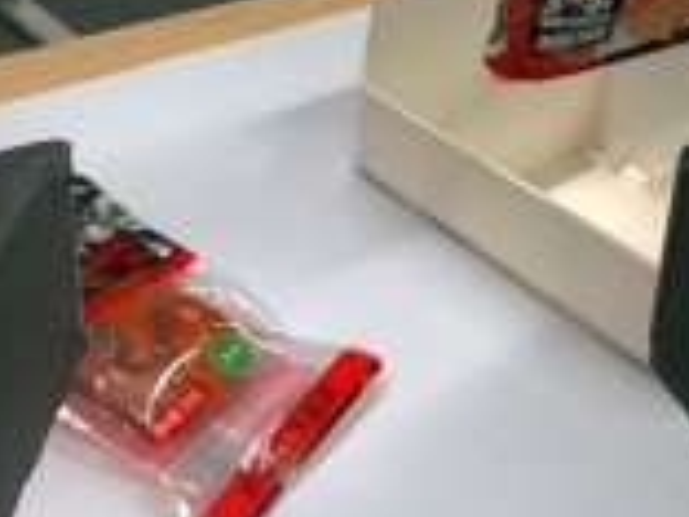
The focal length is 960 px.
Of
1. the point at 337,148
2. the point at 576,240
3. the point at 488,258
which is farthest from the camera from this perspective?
the point at 337,148

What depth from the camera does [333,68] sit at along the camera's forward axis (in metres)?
0.564

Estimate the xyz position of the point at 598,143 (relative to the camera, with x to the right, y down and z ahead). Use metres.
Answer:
(0.135, -0.061, 0.515)

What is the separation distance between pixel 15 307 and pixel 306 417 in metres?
0.254

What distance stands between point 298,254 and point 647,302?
0.146m

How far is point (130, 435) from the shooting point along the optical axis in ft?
1.020

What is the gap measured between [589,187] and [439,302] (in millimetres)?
135

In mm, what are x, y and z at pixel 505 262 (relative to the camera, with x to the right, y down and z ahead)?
(70, 2, 424)

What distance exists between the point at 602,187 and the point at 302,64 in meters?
0.187

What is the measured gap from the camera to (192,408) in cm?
31.9

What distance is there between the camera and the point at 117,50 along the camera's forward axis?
21.92 inches

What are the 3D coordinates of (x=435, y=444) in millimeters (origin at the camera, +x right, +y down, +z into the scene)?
(32, 67, 348)

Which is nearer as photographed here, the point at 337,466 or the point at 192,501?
the point at 192,501

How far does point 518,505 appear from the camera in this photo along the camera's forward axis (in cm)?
33.2

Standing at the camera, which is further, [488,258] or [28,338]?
[488,258]

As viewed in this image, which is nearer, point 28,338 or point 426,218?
point 28,338

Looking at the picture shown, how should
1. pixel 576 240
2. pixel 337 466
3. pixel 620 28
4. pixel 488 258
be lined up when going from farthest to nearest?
pixel 488 258 > pixel 576 240 > pixel 620 28 > pixel 337 466

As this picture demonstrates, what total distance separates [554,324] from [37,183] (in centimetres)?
34.1

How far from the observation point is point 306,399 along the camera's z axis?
1.117ft

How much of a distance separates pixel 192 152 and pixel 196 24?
17.3 cm

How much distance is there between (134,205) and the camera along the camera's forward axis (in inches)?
16.80

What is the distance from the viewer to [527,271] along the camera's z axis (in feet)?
1.369

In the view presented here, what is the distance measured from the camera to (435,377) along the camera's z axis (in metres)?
0.374
